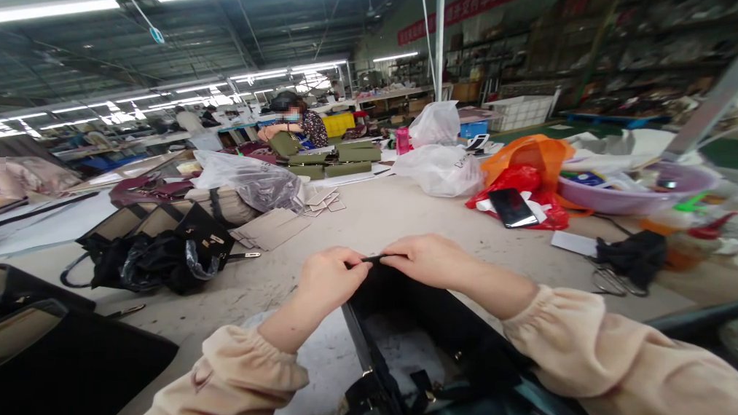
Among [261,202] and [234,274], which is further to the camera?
[261,202]

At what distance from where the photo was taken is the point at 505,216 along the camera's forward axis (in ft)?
2.20

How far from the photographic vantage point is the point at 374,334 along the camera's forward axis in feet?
1.38

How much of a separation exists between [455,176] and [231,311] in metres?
0.79

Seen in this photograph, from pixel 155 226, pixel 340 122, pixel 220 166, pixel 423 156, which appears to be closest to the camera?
pixel 155 226

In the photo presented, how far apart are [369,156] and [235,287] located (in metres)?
1.03

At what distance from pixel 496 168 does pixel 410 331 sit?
642 millimetres

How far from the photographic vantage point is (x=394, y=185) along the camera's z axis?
3.201 ft

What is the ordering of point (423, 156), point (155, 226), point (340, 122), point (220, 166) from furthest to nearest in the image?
1. point (340, 122)
2. point (423, 156)
3. point (220, 166)
4. point (155, 226)

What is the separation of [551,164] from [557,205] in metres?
0.15

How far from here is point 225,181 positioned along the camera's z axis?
697 mm

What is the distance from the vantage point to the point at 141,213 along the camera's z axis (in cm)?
63.2

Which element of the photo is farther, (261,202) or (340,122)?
(340,122)

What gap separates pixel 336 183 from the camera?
1.11 meters

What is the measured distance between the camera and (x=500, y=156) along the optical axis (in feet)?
2.40

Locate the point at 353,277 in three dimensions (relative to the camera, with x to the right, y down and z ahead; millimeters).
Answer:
(-20, 111, 266)

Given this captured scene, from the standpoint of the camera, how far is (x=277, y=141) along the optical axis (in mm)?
1503

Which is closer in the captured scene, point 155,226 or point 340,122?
point 155,226

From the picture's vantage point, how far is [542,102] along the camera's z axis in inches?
144.69

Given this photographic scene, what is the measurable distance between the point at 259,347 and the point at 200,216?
22.52 inches

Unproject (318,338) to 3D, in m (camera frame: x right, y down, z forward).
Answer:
(-0.099, 0.331, 0.422)

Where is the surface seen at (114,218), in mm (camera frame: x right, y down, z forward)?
(-714, 41, 572)

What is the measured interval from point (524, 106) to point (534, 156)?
358.3 centimetres
